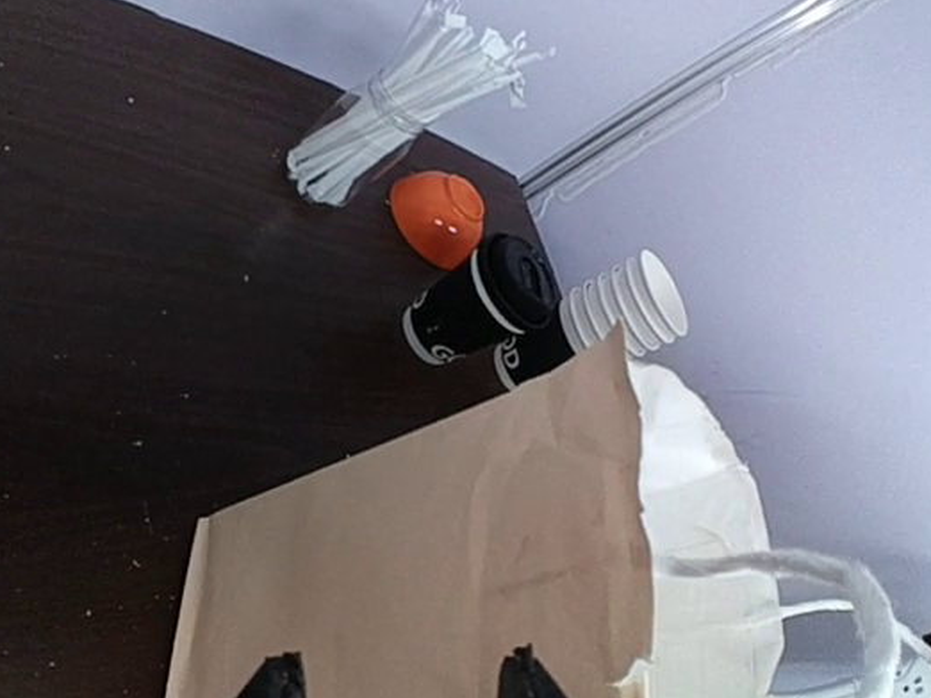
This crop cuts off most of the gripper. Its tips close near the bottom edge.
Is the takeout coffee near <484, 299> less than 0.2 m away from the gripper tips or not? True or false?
False
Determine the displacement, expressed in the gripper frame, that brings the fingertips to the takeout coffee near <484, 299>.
0.062 m to the right, then 0.056 m down, then 0.387 m forward
